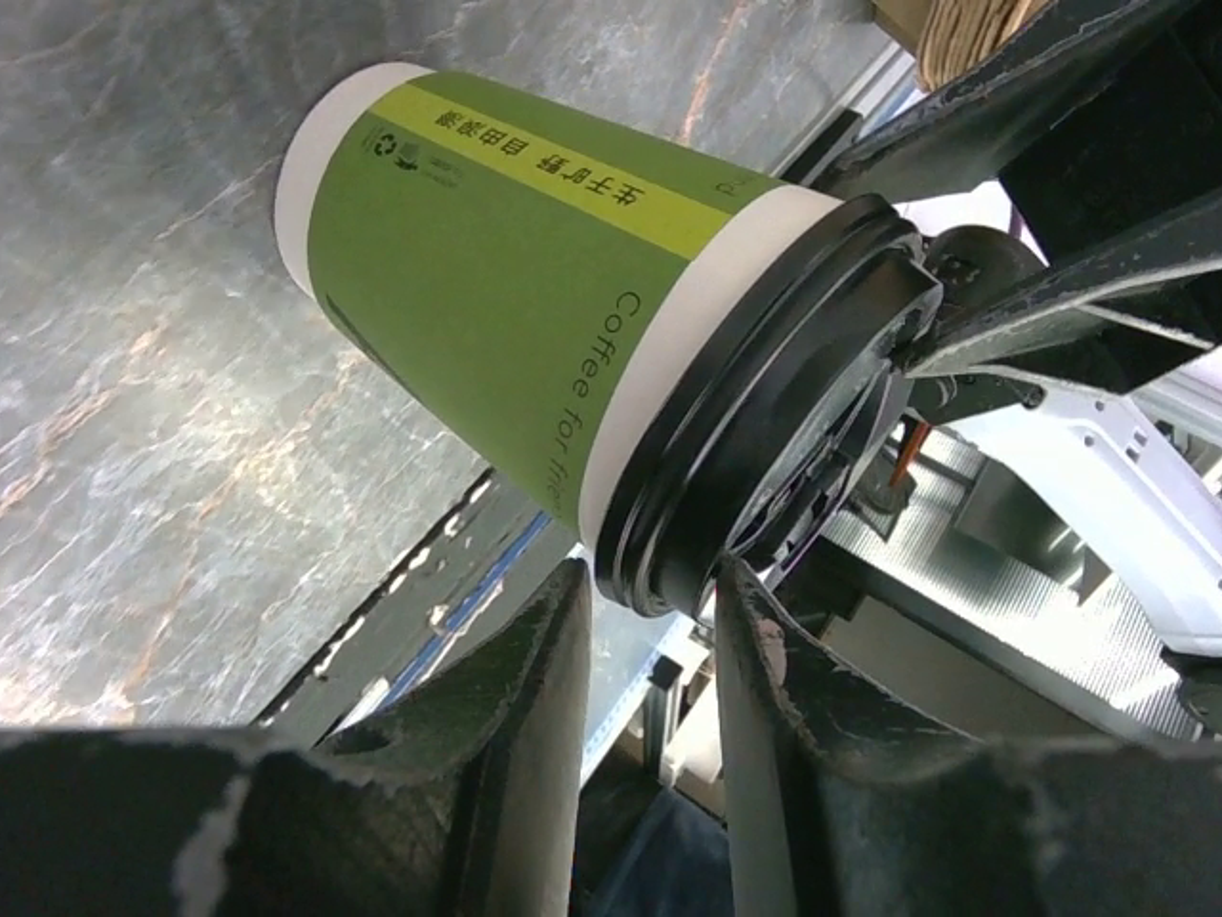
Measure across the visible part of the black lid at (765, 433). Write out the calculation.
Actual size ~ 8.0 cm
Endpoints: (646, 614), (905, 224)
Size in pixels = sqrt((905 - 646)**2 + (614 - 224)**2) = 468 px
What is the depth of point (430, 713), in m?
0.08
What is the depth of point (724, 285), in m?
0.13
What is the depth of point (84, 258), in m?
0.14
